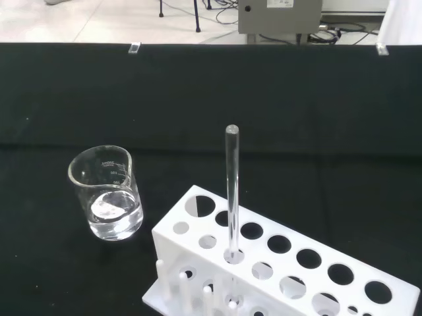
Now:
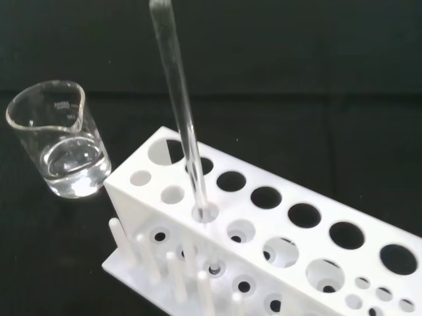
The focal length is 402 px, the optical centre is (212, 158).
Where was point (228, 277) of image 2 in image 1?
[246, 308]
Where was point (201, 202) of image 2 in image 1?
[234, 248]
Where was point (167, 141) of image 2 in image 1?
[197, 196]
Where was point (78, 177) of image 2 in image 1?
[120, 223]
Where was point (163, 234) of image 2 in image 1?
[190, 272]
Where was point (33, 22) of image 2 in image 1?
[63, 82]
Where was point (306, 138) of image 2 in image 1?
[303, 191]
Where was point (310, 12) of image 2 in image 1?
[302, 80]
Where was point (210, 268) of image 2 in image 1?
[231, 300]
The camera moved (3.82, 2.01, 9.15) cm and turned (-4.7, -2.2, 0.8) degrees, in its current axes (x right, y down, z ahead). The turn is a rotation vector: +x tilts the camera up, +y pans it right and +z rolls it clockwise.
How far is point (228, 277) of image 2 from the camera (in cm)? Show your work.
In image 1: (246, 308)
Lens distortion: small
Without the rotation = (246, 308) rotated by (4.7, 2.2, -0.8) degrees = (262, 271)
Disparity in x = 262 − 228 = 34 px
Pixels from centre = 262 − 212 = 50 px
Depth = (focal length × move right − pixels from centre × move ahead) / disparity = (402 × 3.82 − 50 × 9.15) / 34 = (1535.64 − 457.5) / 34 = 1078.14 / 34 = 31.7 cm
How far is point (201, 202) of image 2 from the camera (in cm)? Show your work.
In image 1: (234, 248)
Lens distortion: small
Without the rotation = (234, 248) rotated by (4.7, 2.2, -0.8) degrees = (250, 214)
Disparity in x = 250 − 201 = 49 px
Pixels from centre = 250 − 212 = 38 px
Depth = (focal length × move right − pixels from centre × move ahead) / disparity = (402 × 3.82 − 38 × 9.15) / 49 = (1535.64 − 347.7) / 49 = 1187.94 / 49 = 24.2 cm
